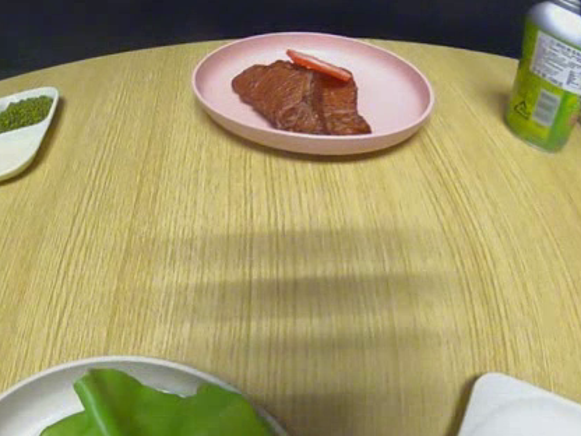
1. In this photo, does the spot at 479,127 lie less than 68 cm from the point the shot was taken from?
yes
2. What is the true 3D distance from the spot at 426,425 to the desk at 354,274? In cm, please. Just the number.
11.2
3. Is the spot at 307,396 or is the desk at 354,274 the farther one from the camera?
desk at 354,274
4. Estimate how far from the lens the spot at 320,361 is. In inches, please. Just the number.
9.6
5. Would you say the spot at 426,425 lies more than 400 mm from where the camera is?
no
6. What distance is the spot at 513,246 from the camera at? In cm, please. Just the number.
30.4
